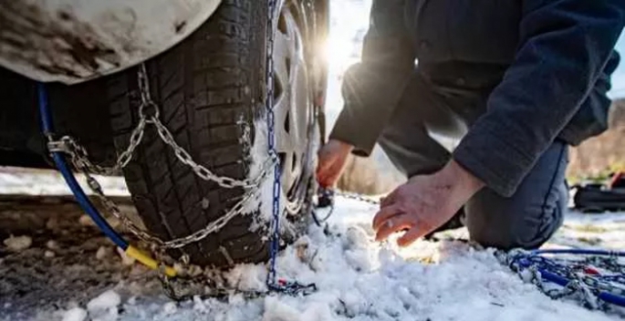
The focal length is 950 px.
Depth reading at the yellow plastic connector?

1.29m or so.

Please tell me how long the yellow plastic connector is.

It's 0.08m long.

please estimate depth for the wheel rim

About 1.50m from the camera.

